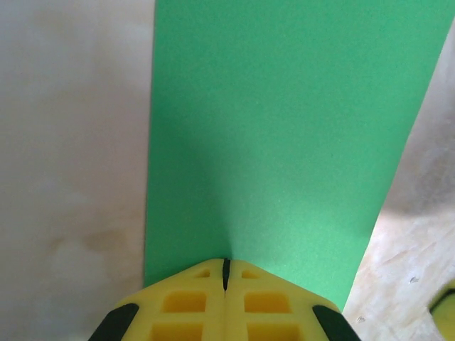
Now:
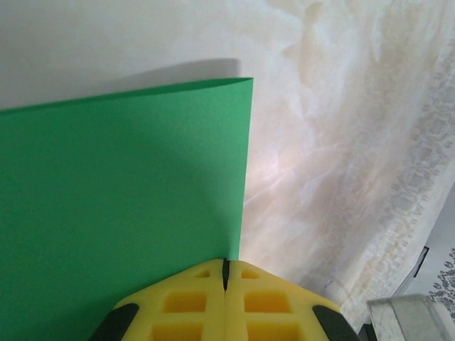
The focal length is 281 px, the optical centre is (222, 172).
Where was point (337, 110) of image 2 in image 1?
out of view
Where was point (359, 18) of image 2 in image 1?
out of view
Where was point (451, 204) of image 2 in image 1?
out of view
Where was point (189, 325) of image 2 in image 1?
on the gripper
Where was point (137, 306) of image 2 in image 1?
on the gripper
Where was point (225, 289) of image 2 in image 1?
on the gripper
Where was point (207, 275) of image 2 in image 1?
on the gripper
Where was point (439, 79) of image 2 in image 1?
out of view
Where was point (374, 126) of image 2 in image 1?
out of view
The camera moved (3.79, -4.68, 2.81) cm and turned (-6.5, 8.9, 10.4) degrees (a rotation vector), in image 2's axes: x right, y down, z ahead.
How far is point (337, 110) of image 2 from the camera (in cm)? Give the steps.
Match in image 1: out of view, so can't triangulate
Estimated depth ~ 10.9 cm
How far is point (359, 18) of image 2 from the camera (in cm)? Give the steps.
Match in image 1: out of view, so can't triangulate
Estimated depth ~ 9.5 cm
